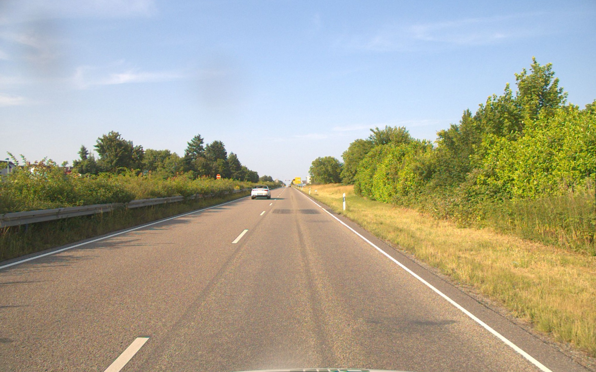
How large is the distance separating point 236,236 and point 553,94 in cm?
1529

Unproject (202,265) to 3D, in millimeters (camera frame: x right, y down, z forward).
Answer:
(-1871, 1469, 9334)

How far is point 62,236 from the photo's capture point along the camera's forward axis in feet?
42.7

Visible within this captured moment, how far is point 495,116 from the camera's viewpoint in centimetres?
2559

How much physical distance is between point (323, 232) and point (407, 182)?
16.5m

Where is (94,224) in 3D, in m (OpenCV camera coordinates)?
(-6.38, 1.22, 15.36)

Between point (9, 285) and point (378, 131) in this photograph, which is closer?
point (9, 285)

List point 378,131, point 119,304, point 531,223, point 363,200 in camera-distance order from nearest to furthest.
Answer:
point 119,304
point 531,223
point 363,200
point 378,131

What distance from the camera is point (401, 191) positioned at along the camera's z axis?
3244 centimetres

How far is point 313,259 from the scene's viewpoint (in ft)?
34.5

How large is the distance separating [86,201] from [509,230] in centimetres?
1346

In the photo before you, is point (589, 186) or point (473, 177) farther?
point (473, 177)

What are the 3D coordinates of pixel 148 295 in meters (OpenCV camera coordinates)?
(-2.13, 1.48, 6.90)

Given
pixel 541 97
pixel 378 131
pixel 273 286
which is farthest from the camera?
pixel 378 131

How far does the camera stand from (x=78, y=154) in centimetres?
6625

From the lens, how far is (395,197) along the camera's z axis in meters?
32.6

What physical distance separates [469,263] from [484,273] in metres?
1.27

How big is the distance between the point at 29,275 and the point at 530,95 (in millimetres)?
20047

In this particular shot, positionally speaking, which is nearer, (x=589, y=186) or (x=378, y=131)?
(x=589, y=186)

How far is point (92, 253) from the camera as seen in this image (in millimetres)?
10901

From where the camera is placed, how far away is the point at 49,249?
1160 cm

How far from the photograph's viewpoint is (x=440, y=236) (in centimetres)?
1611

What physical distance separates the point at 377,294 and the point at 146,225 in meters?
12.5
